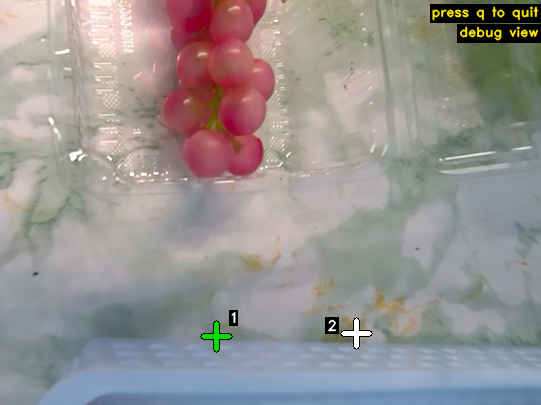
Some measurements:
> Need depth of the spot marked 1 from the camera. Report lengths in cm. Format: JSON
{"answer_cm": 19}
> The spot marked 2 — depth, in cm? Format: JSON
{"answer_cm": 22}
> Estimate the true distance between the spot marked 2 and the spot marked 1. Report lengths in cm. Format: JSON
{"answer_cm": 8}
